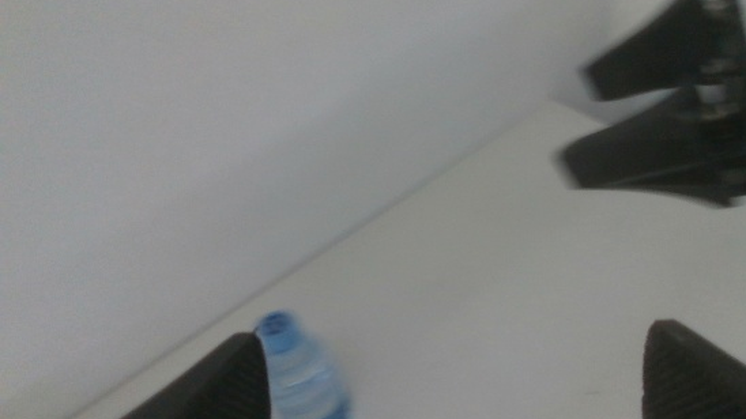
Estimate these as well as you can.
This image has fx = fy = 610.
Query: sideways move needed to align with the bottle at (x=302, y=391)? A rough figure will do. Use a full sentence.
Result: The horizontal offset in the image from the tool tip to the bottle at (x=302, y=391) is 12 cm left.
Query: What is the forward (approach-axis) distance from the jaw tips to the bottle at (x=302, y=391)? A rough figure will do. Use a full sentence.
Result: Depth-wise, along the approach, the bottle at (x=302, y=391) lies in front of the fingers by 33 cm.
